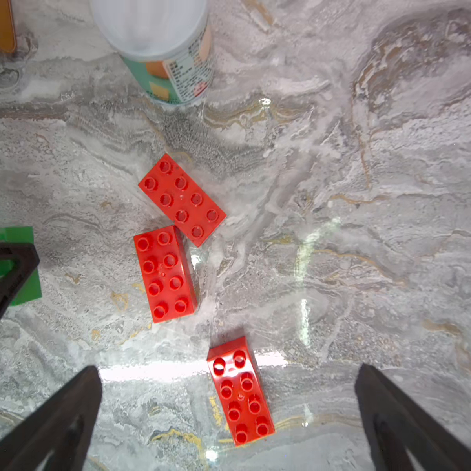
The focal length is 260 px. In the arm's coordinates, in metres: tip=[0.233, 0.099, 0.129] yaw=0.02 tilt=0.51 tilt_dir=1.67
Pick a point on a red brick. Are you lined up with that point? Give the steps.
Red brick: pixel (182, 199)
Where the gripper would land: (234, 305)
Gap right in the image: about -0.038 m
Gap up in the image: about 0.077 m
Image right, in the arm's axes = (cos(yaw), sin(yaw)) = (cos(0.02), sin(0.02)) = (1.000, 0.020)
Image up, in the arm's axes = (-sin(yaw), cos(yaw)) = (-0.020, 1.000)
Move = gap right * image right + gap up * image up = -0.038 * (1.000, 0.020) + 0.077 * (-0.020, 1.000) = (-0.040, 0.076) m
Goal = tip + move = (0.233, 0.099) + (-0.040, 0.076) = (0.193, 0.175) m
Distance to move = sqrt((-0.040)^2 + 0.076^2) = 0.086 m
Lined up (within 0.02 m)? 0.086 >= 0.02, so no
